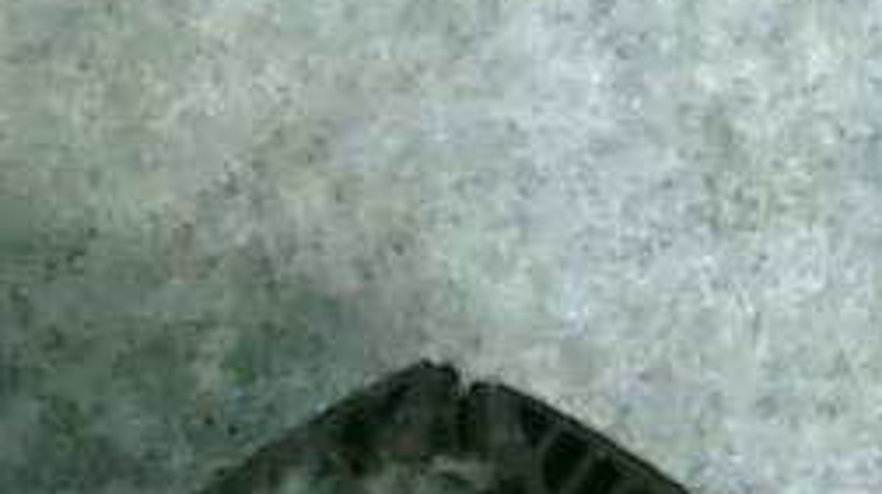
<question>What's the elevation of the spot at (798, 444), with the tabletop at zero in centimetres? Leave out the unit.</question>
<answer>0.0</answer>
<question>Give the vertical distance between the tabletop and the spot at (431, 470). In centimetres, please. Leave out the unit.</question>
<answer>2.1</answer>
